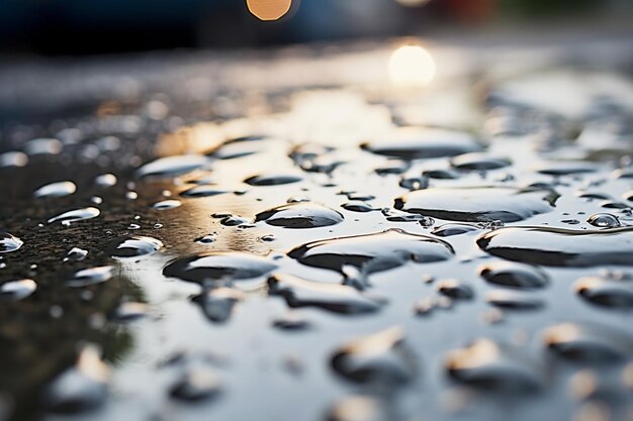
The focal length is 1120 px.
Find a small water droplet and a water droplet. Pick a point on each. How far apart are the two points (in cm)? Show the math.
Small water droplet: pixel (322, 295), depth ~ 8.8 cm
Water droplet: pixel (373, 251), depth ~ 9.7 cm
Gap across the image ~ 0.5 cm
Depth gap = 9.7 - 8.8 = 0.9 cm
Straight-line distance = sqrt(gap across the image**2 + depth gap**2) = sqrt(0.5**2 + 0.9**2) = 1.0 cm
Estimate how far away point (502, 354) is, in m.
0.08
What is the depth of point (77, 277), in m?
0.10
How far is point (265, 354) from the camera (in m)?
0.08
